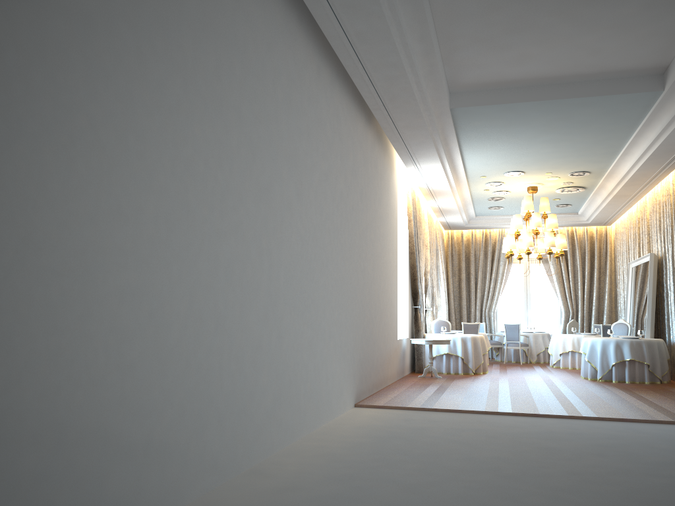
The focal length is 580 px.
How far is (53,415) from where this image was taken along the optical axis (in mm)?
2596

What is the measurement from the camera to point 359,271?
8.30 meters

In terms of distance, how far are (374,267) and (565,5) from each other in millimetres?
4534

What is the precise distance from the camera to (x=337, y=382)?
7.07m

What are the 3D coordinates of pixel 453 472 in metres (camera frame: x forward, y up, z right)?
(4.54, -1.71, 0.90)

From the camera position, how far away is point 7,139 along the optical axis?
2.38 meters

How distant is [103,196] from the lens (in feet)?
9.69

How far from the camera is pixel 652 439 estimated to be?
5965 millimetres

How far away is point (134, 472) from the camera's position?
316 cm

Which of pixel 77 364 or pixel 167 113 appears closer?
pixel 77 364

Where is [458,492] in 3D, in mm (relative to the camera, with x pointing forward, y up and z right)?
(4015, -1646, 831)

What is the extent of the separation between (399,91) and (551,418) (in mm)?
4504

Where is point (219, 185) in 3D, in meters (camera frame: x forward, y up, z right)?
(4.17, 0.48, -0.84)

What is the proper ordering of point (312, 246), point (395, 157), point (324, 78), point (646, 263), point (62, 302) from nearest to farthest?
point (62, 302), point (312, 246), point (324, 78), point (395, 157), point (646, 263)

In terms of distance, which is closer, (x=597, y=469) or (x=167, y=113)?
(x=167, y=113)

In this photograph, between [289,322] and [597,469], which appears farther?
[289,322]

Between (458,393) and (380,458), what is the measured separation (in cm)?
461

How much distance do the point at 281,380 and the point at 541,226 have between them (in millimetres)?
9440

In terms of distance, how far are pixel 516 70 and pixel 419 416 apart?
15.8 ft

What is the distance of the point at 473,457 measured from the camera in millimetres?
5052

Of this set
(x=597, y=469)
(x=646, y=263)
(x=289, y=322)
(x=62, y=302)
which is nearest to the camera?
(x=62, y=302)

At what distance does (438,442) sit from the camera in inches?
223

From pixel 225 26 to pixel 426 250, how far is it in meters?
11.2
